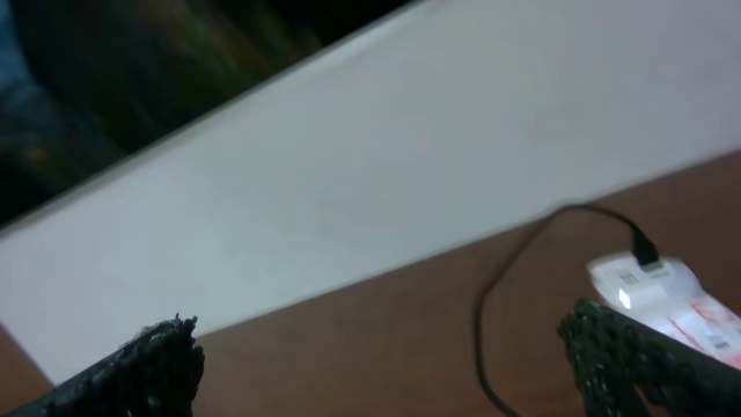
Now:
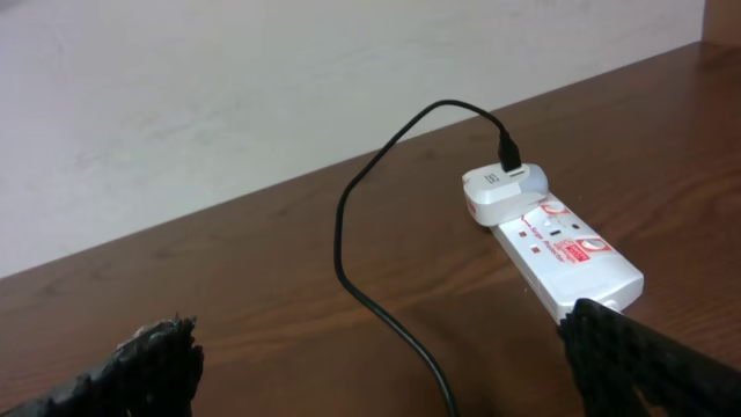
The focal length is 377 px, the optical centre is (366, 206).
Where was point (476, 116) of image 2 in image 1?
[595, 200]
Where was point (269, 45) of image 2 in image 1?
[387, 150]
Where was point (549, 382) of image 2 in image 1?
out of view
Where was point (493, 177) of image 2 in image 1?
[632, 278]
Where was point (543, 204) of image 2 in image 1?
[698, 308]
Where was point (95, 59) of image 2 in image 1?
[249, 172]
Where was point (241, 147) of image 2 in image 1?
[361, 238]
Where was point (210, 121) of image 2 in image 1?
[335, 216]
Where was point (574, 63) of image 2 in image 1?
[709, 138]
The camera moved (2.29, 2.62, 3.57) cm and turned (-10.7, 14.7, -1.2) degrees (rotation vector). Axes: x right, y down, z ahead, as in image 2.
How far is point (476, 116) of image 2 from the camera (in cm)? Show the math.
Same point in image 1: (595, 200)
Lens distortion: small
Without the rotation = (595, 200) rotated by (10.7, -14.7, 1.2) degrees = (482, 136)
Parallax in y = 136 - 116 = 20 px
Pixels from centre = 136 - 206 = -70 px
Depth = (focal length · move down - pixels from centre · move ahead) / parallax = (377 · 2.62 - (-70) · 3.57) / 20 = (987.74 - (-249.9)) / 20 = 1237.64 / 20 = 61.9 cm
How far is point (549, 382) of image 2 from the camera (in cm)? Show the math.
Same point in image 1: out of view, so can't triangulate
Depth by eye ≈ 23.4 cm
